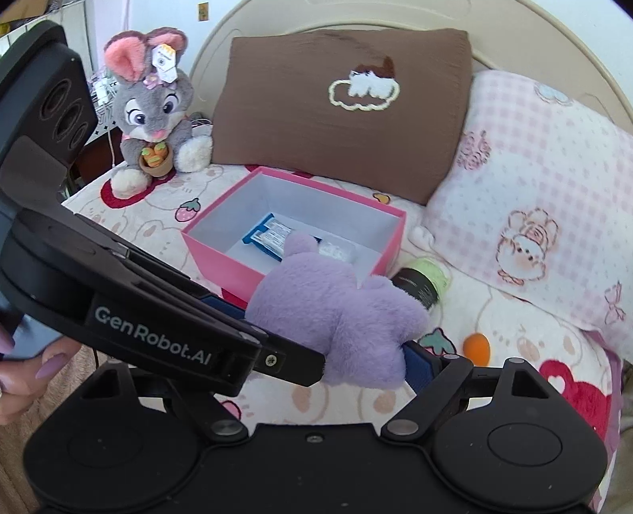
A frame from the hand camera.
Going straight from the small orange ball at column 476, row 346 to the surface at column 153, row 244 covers 58.9 cm.
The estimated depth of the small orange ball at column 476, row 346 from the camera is 33.8 cm.
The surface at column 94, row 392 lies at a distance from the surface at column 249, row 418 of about 30.4 cm.
